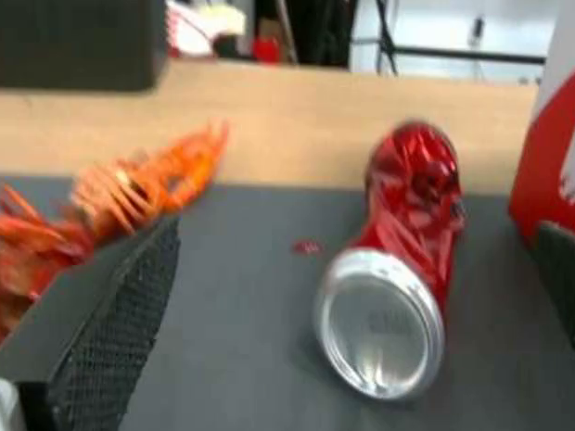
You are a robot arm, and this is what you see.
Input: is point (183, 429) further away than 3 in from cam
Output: Yes.
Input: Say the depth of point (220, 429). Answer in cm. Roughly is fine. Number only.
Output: 19
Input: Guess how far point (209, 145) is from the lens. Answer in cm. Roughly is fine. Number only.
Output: 34
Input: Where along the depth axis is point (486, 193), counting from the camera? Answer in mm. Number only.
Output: 334
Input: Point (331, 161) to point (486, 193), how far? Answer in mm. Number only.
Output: 121
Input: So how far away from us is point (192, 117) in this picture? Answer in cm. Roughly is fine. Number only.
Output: 42
